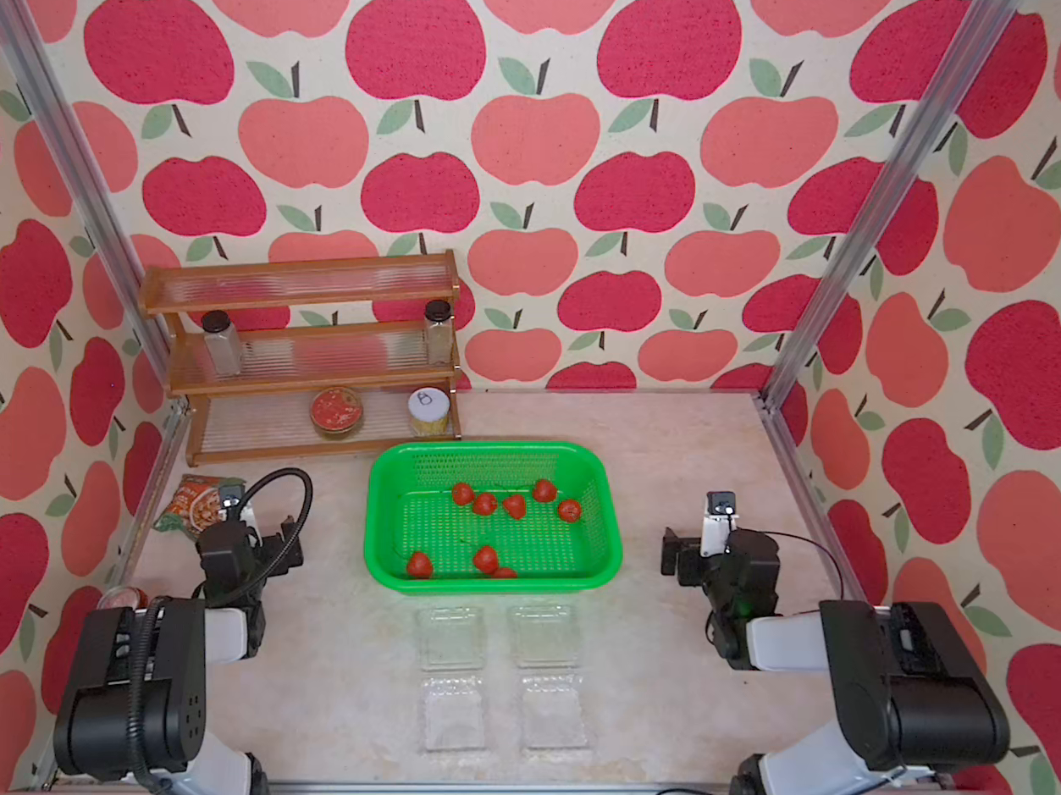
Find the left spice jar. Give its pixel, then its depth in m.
(218, 328), 0.984 m
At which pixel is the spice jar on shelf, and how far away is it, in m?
(439, 322), 1.002 m
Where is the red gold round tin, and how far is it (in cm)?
(336, 412), 113.8 cm
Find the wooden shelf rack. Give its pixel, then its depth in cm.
(270, 359), 116.8 cm
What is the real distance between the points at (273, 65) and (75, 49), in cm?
24.8
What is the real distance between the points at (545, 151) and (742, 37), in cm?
28.2
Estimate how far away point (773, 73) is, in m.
0.842
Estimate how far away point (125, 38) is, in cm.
80.0
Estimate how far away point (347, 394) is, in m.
1.164
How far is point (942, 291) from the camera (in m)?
0.847
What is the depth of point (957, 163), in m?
0.827
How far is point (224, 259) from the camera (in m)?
1.045
